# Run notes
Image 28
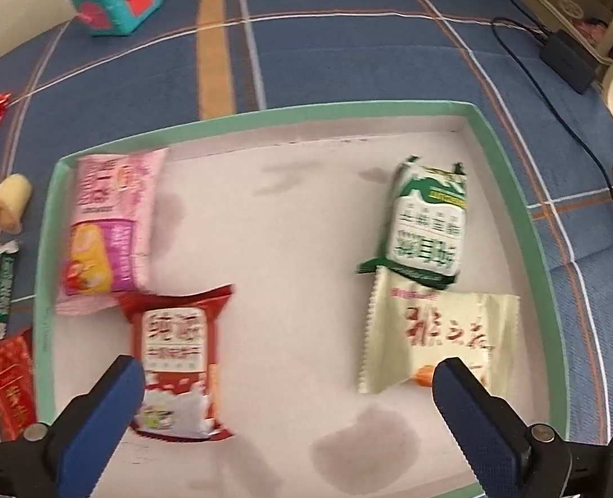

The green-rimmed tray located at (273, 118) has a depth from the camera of 201mm.
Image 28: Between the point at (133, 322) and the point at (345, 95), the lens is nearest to the point at (133, 322).
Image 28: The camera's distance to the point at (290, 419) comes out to 163mm.
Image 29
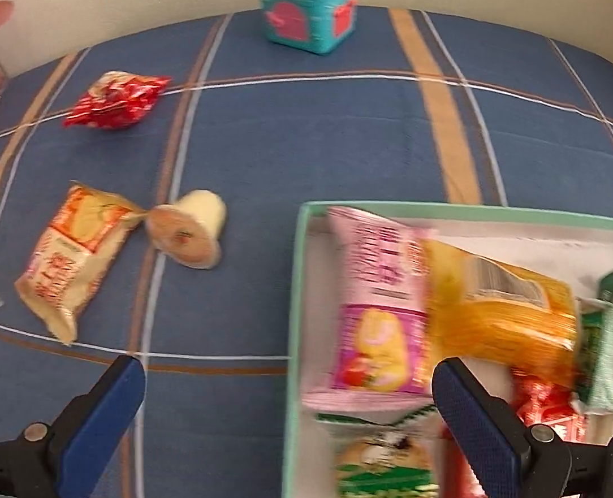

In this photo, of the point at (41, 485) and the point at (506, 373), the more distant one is the point at (506, 373).
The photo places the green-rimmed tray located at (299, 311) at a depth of 163mm.
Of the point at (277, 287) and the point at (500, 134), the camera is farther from the point at (500, 134).
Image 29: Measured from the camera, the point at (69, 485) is 50mm away.
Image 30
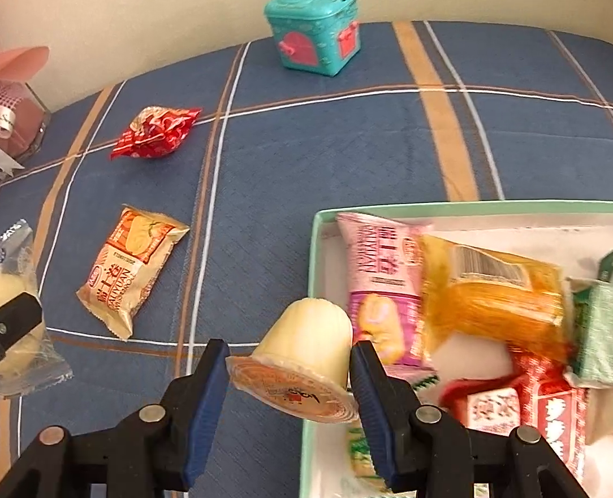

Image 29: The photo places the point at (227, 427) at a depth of 165mm.
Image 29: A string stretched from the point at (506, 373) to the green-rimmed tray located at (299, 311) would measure 126mm.
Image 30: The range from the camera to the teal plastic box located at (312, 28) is 279mm.
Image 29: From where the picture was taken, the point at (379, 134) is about 240mm away.
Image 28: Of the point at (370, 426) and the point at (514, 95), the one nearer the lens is the point at (370, 426).
